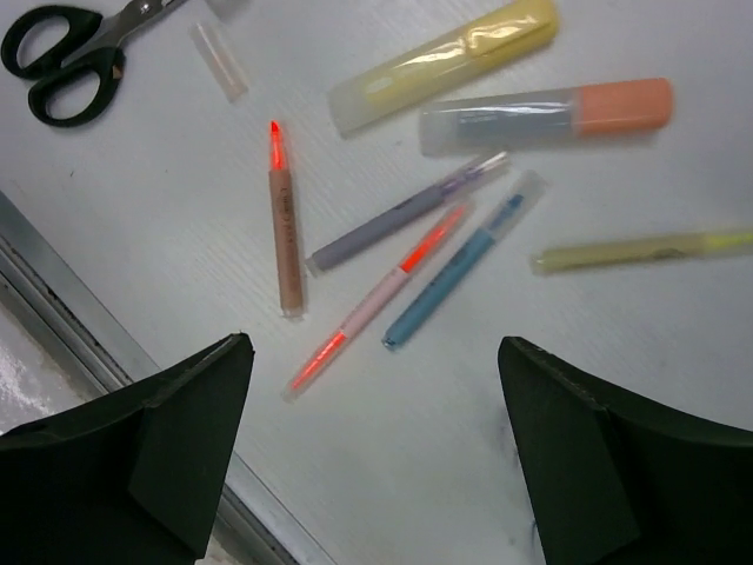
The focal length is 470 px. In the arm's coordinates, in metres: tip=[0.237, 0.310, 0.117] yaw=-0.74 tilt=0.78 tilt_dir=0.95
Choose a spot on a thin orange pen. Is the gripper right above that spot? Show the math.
Thin orange pen: at (385, 291)
Going straight down, the gripper lands at: (398, 301)
Gap right in the image ≈ -0.007 m
Gap up in the image ≈ 0.007 m
Image right, in the arm's axes = (cos(yaw), sin(yaw)) = (cos(-0.74), sin(-0.74)) = (0.738, -0.674)
Image up, in the arm's axes = (-sin(yaw), cos(yaw)) = (0.674, 0.738)
Move = gap right × image right + gap up × image up = -0.007 × (0.738, -0.674) + 0.007 × (0.674, 0.738) = (0.000, 0.010) m
New position = tip + move = (0.237, 0.310) + (0.000, 0.010) = (0.237, 0.320) m
Length of the move = √(0.000² + 0.010²) = 0.010 m
Lined up (within 0.02 m)? 0.010 < 0.02, so yes
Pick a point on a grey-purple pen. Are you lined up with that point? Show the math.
Grey-purple pen: at (482, 170)
Going straight down, the gripper lands at: (398, 301)
Gap right in the image ≈ 0.044 m
Gap up in the image ≈ 0.070 m
Image right, in the arm's axes = (cos(yaw), sin(yaw)) = (cos(-0.74), sin(-0.74)) = (0.738, -0.674)
Image up, in the arm's axes = (-sin(yaw), cos(yaw)) = (0.674, 0.738)
Move = gap right × image right + gap up × image up = 0.044 × (0.738, -0.674) + 0.070 × (0.674, 0.738) = (0.080, 0.022) m
New position = tip + move = (0.237, 0.310) + (0.080, 0.022) = (0.317, 0.332) m
Length of the move = √(0.080² + 0.022²) = 0.083 m
Lined up (within 0.02 m)? 0.083 ≥ 0.02, so no
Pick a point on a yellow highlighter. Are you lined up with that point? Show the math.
Yellow highlighter: at (521, 26)
Going straight down, the gripper lands at: (398, 301)
Gap right in the image ≈ 0.060 m
Gap up in the image ≈ 0.133 m
Image right, in the arm's axes = (cos(yaw), sin(yaw)) = (cos(-0.74), sin(-0.74)) = (0.738, -0.674)
Image up, in the arm's axes = (-sin(yaw), cos(yaw)) = (0.674, 0.738)
Move = gap right × image right + gap up × image up = 0.060 × (0.738, -0.674) + 0.133 × (0.674, 0.738) = (0.134, 0.058) m
New position = tip + move = (0.237, 0.310) + (0.134, 0.058) = (0.371, 0.368) m
Length of the move = √(0.134² + 0.058²) = 0.146 m
Lined up (within 0.02 m)? 0.146 ≥ 0.02, so no
